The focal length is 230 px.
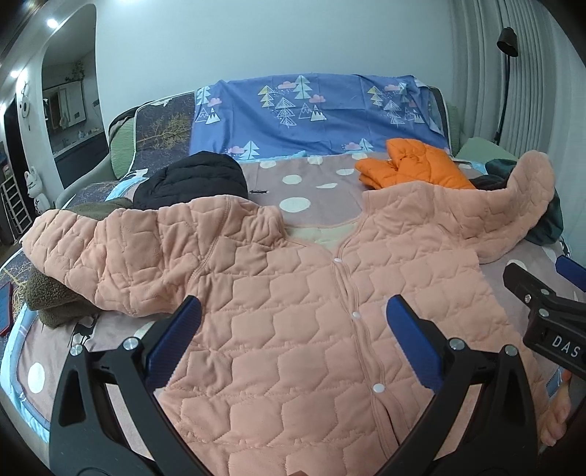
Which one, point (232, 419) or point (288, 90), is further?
point (288, 90)

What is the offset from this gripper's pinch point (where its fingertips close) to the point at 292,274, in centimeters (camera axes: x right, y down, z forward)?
(-0.1, 2.2, 17.7)

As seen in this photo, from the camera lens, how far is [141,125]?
1073mm

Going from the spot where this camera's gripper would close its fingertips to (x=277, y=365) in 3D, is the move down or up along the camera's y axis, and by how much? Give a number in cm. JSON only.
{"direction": "down", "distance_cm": 9.9}

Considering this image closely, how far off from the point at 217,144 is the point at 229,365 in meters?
1.090

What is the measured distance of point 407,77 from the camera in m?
1.009

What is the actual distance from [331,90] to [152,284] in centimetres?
121.9

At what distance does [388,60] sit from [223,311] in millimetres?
1571

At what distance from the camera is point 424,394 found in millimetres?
155

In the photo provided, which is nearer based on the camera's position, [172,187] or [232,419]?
[232,419]

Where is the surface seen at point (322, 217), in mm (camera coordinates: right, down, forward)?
(57, -31, 445)

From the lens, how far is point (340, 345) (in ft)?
0.720

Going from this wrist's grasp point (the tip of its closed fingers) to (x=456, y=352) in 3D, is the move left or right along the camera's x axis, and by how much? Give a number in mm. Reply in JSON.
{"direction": "right", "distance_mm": 59}

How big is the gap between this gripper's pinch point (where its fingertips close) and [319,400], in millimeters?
127

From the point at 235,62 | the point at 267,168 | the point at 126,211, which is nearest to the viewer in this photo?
the point at 126,211

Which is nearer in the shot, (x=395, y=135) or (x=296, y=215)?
(x=296, y=215)

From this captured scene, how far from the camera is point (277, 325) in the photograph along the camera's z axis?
242 millimetres

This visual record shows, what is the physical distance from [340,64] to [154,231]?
1357mm

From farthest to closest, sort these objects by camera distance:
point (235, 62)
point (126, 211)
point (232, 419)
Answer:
point (235, 62)
point (126, 211)
point (232, 419)

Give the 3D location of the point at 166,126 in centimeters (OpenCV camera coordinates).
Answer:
(-75.9, -63.8, 108.9)

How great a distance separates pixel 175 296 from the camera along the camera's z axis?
25.5cm

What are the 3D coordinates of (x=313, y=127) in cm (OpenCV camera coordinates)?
(10.5, -54.4, 107.8)

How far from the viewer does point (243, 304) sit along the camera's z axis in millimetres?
263

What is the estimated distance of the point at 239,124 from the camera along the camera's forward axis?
107.9cm

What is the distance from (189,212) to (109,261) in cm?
14.4

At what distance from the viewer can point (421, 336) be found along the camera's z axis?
7.2 centimetres

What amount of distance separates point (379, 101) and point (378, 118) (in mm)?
110
